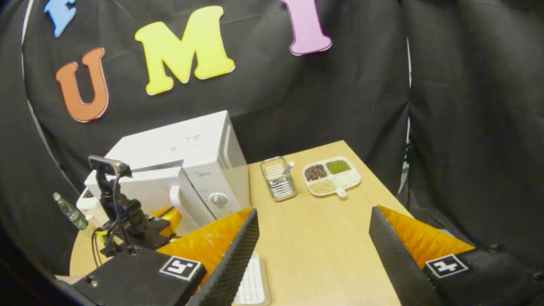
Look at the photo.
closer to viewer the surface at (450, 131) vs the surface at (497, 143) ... the surface at (497, 143)
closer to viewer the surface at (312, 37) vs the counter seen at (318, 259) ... the counter seen at (318, 259)
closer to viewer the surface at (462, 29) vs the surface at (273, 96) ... the surface at (462, 29)
